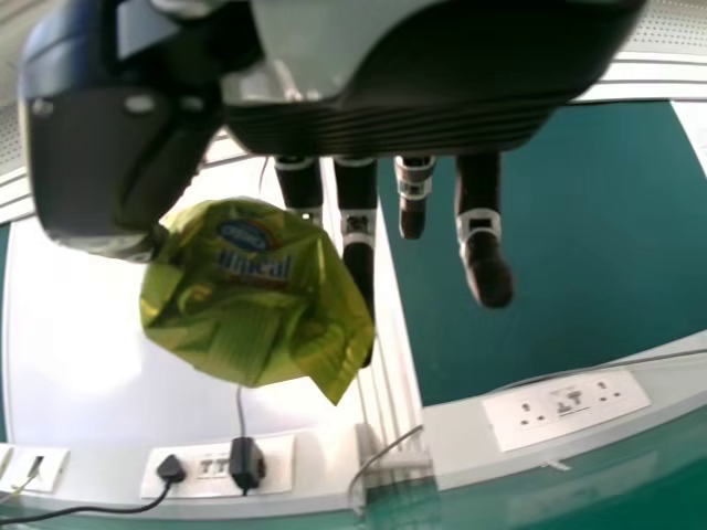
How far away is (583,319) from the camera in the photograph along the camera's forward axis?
1.951 ft

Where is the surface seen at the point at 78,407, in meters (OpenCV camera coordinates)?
(-0.498, 0.239, 0.568)

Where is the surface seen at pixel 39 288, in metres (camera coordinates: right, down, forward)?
(-0.619, 0.043, 0.614)

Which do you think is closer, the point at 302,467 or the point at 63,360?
the point at 302,467

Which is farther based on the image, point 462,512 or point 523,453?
point 523,453

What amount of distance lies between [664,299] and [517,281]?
0.264 metres

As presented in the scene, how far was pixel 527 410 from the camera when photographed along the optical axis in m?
0.505

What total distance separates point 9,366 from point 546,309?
0.958 meters

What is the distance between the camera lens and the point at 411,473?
0.510 meters

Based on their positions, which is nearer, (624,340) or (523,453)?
(523,453)

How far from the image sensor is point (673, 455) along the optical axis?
1.209ft

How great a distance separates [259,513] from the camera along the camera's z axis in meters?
0.450

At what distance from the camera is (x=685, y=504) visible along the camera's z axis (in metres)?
0.287

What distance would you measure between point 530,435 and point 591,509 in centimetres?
13.9

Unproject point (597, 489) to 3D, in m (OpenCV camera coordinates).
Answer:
(0.231, 0.236, 0.365)

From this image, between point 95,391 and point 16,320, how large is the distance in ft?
0.787

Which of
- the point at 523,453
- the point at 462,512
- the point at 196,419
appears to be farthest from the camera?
the point at 196,419

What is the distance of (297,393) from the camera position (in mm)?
585

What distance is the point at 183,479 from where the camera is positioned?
48.0 centimetres

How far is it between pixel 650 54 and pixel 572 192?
1.449 feet

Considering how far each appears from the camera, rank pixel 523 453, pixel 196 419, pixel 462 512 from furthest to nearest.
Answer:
pixel 196 419 > pixel 523 453 > pixel 462 512

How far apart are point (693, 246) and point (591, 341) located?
11.16 inches

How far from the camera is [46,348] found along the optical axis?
59.1 centimetres
